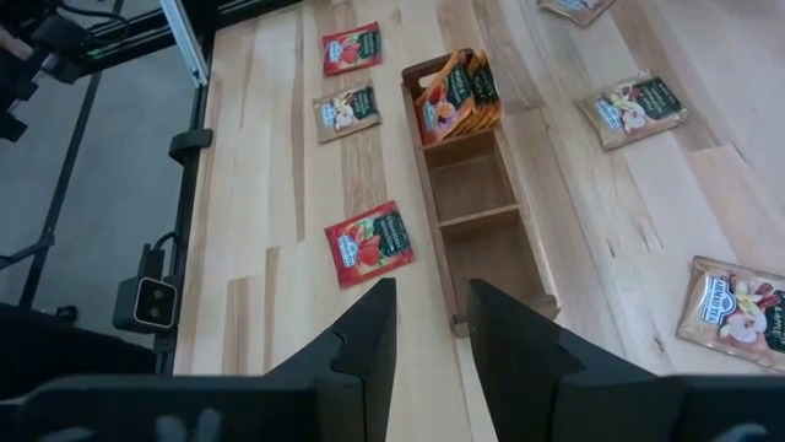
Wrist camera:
Which sideways move, left or right, lines the gripper up with the red sachet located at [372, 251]?
Left.
If the wooden tray located at [472, 190] is moved to line up with the still gripper, must that move be to the right? (yes/no)
No.
